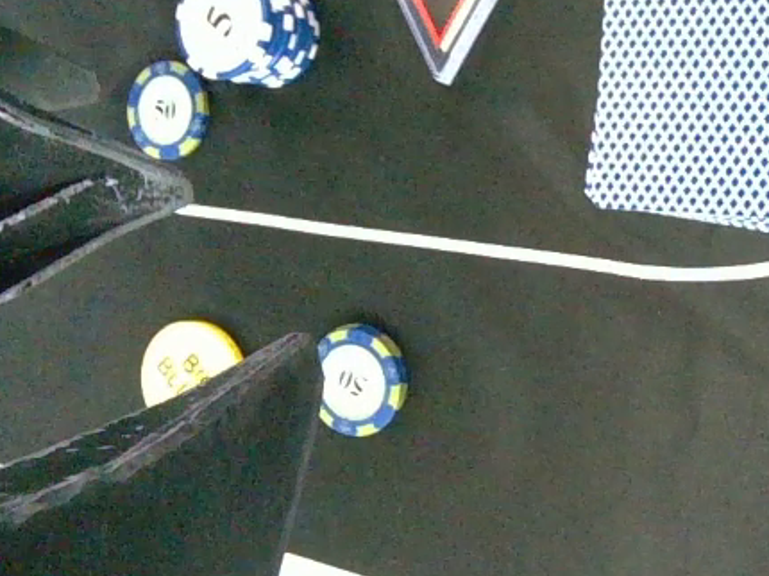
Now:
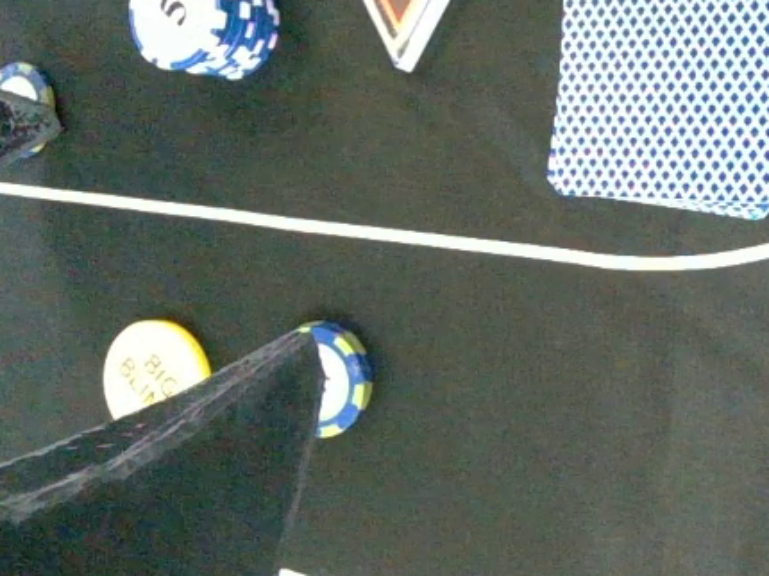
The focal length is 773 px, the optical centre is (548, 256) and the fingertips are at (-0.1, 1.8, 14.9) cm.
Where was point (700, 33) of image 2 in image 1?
[735, 55]
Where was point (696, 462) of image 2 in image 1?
[723, 463]
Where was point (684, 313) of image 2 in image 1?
[712, 322]
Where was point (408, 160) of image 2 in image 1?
[446, 170]
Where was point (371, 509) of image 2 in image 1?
[403, 505]
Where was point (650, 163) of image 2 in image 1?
[685, 179]
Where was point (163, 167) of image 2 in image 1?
[204, 172]
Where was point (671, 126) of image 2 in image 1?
[706, 144]
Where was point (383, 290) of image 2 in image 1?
[418, 295]
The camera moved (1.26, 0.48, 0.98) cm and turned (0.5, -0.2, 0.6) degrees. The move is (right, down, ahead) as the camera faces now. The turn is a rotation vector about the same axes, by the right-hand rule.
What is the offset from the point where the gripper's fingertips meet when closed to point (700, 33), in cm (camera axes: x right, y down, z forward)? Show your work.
Same point in image 1: (735, 55)
Lens distortion: small
Without the rotation = (735, 55) rotated by (-0.5, 0.2, -0.6) degrees = (735, 60)
Disparity in x = 735 - 700 = 35 px
Pixels from centre = 735 - 548 = 187 px
Depth = (focal length * move right - pixels from centre * move ahead) / disparity = (773 * 1.26 - 187 * 0.98) / 35 = (973.98 - 183.26) / 35 = 790.72 / 35 = 22.6 cm
Right of the camera = (x - centre x) * depth / focal length = (700 - 548) * 22.6 / 773 = 4.4 cm
Down from the camera = (y - centre y) * depth / focal length = (33 - 256) * 22.6 / 773 = -6.5 cm
Offset = (right, down, depth) - fingertips = (4.4, -6.5, 22.6) - (-0.1, 1.8, 14.9) = (4.5, -8.3, 7.7) cm
Between the fingers? no
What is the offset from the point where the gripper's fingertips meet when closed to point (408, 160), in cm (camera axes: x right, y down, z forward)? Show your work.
Same point in image 1: (446, 170)
Lens distortion: small
Without the rotation = (446, 170) rotated by (-0.5, 0.2, -0.6) degrees = (448, 178)
Disparity in x = 448 - 408 = 40 px
Pixels from centre = 448 - 548 = -100 px
Depth = (focal length * move right - pixels from centre * move ahead) / disparity = (773 * 1.26 - (-100) * 0.98) / 40 = (973.98 - (-98)) / 40 = 1071.98 / 40 = 26.8 cm
Right of the camera = (x - centre x) * depth / focal length = (408 - 548) * 26.8 / 773 = -4.9 cm
Down from the camera = (y - centre y) * depth / focal length = (160 - 256) * 26.8 / 773 = -3.3 cm
Offset = (right, down, depth) - fingertips = (-4.9, -3.3, 26.8) - (-0.1, 1.8, 14.9) = (-4.8, -5.1, 11.9) cm
Between the fingers? no
